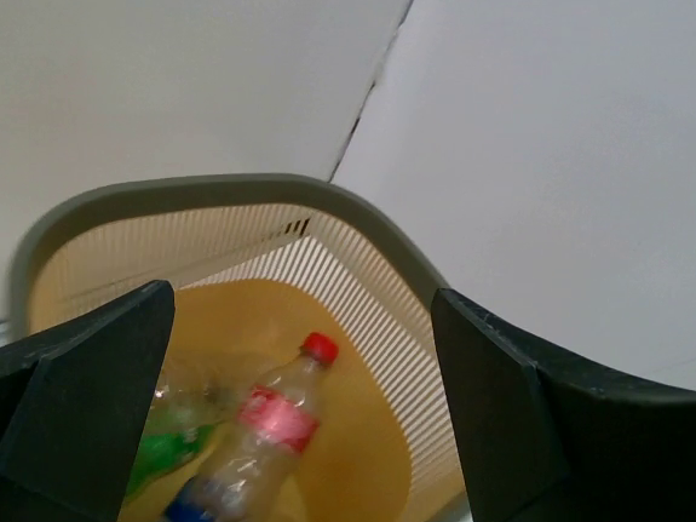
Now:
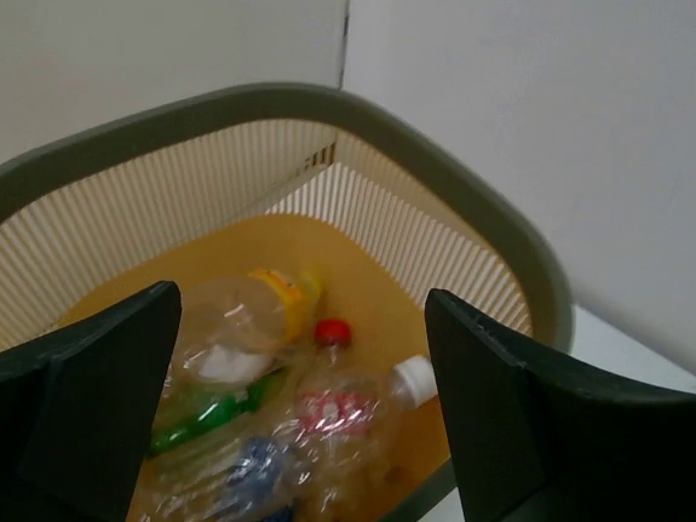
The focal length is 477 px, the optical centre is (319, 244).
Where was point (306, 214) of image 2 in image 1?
[301, 289]
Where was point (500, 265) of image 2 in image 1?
hidden
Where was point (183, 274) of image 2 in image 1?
[180, 312]
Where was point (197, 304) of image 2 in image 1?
[179, 341]
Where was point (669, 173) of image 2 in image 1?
[586, 329]
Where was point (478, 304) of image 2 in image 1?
[439, 406]
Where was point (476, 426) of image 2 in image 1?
on the gripper
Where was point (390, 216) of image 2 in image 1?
[378, 312]
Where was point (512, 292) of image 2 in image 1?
hidden
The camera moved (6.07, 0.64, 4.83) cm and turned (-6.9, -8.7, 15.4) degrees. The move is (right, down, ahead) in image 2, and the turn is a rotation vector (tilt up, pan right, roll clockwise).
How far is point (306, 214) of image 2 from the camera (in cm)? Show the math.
In image 1: (301, 289)
Lens distortion: small
Corrected for the turn = (301, 289) rotated by (6.9, 8.7, -15.4) degrees = (378, 226)
Disparity in x = 378 - 306 = 72 px
Pixels from centre = 378 - 319 = 59 px
Depth = (focal length * move right - pixels from centre * move ahead) / disparity = (477 * 6.07 - 59 * 4.83) / 72 = (2895.39 - 284.97) / 72 = 2610.42 / 72 = 36.3 cm
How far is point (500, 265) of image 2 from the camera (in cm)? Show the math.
In image 1: hidden, so can't triangulate
Depth: about 23.9 cm
